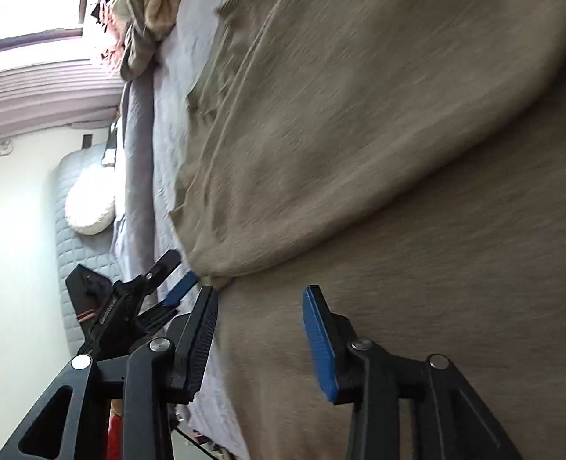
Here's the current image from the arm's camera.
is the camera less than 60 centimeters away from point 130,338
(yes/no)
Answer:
yes
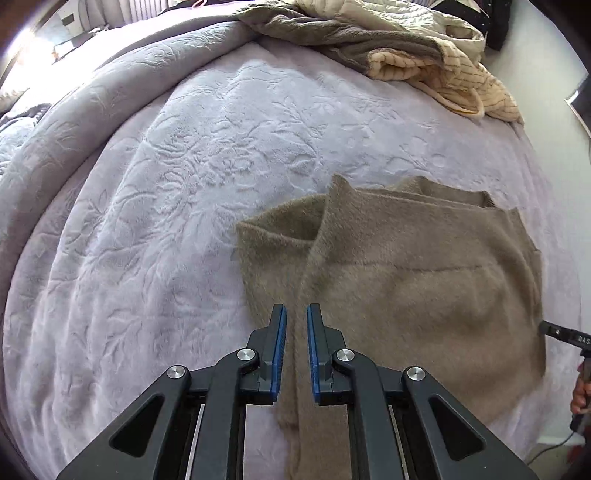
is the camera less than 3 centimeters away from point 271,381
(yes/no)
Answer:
no
